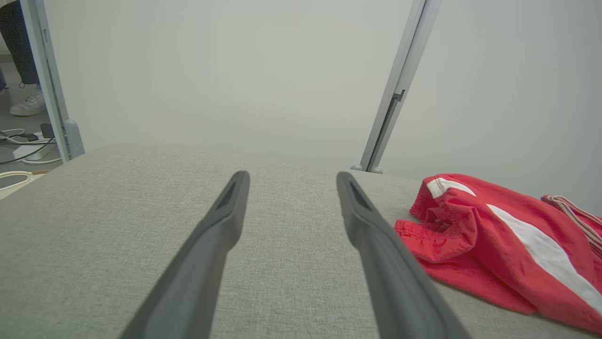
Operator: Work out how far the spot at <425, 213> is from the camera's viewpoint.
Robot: 0.312 m.
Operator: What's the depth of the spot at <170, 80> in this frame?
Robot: 0.679 m.
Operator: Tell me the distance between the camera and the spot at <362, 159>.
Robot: 0.780 m.
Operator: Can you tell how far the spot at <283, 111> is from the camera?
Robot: 0.711 m.
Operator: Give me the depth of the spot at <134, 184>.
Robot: 0.322 m.
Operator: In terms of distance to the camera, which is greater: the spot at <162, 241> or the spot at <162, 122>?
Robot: The spot at <162, 122>.
